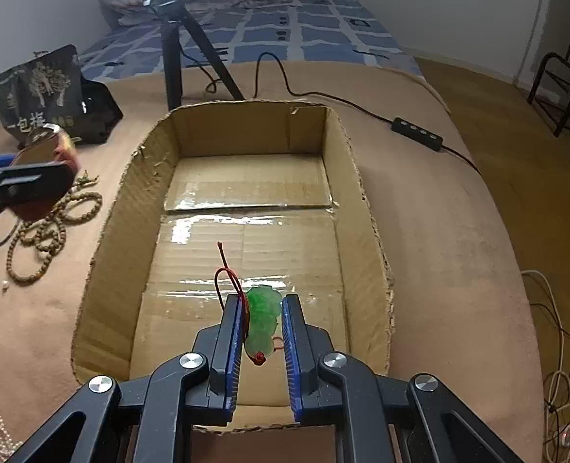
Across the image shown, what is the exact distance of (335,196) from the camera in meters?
0.26

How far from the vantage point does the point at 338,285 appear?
22.1 centimetres

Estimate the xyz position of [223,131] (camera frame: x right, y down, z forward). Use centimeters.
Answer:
(-6.2, -10.2, 28.8)

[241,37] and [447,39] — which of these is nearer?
[241,37]

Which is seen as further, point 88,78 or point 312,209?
point 88,78

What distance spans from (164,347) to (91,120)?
31.3 cm

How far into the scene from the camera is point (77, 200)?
0.923 ft

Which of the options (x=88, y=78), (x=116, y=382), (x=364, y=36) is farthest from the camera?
(x=364, y=36)

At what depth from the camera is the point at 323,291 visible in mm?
217

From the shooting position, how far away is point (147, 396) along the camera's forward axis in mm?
61

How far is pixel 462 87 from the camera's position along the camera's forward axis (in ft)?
3.83

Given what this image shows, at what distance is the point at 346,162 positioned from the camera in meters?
0.23

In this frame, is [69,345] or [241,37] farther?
[241,37]

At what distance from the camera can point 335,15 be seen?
0.79 m

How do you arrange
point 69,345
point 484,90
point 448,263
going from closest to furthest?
point 69,345
point 448,263
point 484,90

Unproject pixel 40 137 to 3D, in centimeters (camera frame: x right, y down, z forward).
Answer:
(-14.8, -5.8, 13.1)

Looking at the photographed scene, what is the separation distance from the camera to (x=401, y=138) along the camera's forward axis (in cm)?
34.2

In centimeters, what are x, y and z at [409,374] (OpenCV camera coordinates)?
(9.1, 10.2, 18.5)

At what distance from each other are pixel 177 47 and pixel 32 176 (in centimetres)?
25.1

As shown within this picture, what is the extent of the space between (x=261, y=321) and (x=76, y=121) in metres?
0.38

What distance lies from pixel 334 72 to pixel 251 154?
10.25 inches

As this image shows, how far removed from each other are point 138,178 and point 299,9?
92.4cm

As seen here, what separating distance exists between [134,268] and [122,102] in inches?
14.03
